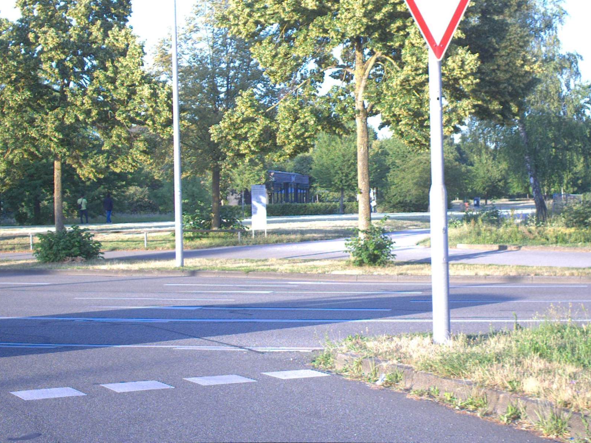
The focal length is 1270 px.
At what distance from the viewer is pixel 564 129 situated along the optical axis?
5846 centimetres

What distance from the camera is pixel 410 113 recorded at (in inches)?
1132

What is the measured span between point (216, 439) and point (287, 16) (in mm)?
23290

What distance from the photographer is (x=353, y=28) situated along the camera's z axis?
29.1 m

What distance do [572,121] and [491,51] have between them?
28.9m

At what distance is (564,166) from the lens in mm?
58135

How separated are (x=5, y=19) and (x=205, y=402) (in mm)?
25848

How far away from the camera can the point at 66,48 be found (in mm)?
33887

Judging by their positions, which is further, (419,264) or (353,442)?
(419,264)

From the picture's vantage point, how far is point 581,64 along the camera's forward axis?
5921 centimetres

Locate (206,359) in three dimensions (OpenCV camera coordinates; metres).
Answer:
(-0.89, 1.37, 12.66)

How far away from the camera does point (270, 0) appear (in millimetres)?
31003

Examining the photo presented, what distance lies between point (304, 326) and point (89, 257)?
65.4ft

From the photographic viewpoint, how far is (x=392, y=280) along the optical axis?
2811cm

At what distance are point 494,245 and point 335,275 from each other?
9.23m

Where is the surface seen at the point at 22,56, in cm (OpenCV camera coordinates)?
(-722, -435, 3340)

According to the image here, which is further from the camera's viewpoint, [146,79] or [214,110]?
[214,110]

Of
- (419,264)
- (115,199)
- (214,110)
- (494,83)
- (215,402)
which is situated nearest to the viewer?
(215,402)

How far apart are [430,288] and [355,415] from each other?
1634 centimetres

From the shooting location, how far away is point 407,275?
92.0 feet

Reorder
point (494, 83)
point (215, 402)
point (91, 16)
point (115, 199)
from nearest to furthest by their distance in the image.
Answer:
1. point (215, 402)
2. point (494, 83)
3. point (91, 16)
4. point (115, 199)

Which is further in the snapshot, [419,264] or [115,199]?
[115,199]

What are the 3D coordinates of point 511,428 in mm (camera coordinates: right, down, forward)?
(1463, 1395, 8582)
